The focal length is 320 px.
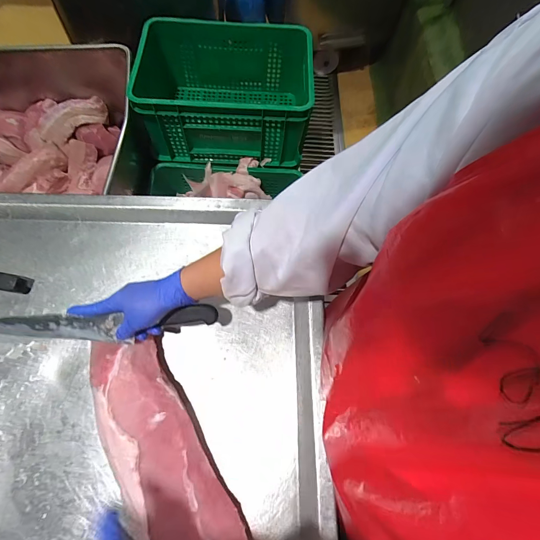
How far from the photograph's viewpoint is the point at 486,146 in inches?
8.36

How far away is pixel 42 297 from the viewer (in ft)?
1.904

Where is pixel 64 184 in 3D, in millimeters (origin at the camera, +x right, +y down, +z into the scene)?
(-778, -327, 1189)

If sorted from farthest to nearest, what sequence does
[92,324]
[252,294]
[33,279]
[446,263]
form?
[33,279] → [92,324] → [252,294] → [446,263]

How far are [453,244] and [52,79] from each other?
4.883 ft

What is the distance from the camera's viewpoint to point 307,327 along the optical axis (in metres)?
0.566

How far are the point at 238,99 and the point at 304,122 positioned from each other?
454 mm

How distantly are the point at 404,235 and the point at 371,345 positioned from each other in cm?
10.6

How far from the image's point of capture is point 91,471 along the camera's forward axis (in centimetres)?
51.8

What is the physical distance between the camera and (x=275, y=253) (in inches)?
16.22

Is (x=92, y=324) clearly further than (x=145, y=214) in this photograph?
No

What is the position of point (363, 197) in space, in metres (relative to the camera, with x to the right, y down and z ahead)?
(0.095, -0.075, 0.323)

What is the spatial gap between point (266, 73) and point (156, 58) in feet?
1.297

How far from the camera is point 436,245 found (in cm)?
23.1

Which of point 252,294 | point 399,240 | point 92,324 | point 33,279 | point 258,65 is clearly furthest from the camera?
point 258,65

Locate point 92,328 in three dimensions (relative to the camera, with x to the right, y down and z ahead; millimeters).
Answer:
(-270, 86, 499)

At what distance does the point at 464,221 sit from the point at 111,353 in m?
0.511

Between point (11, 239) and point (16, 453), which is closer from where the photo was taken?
point (16, 453)

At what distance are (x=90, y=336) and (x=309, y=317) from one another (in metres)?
0.347

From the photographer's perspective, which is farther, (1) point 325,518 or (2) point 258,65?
(2) point 258,65

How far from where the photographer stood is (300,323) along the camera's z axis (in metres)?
0.571

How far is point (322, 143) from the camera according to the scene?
6.564 ft

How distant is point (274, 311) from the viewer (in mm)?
590
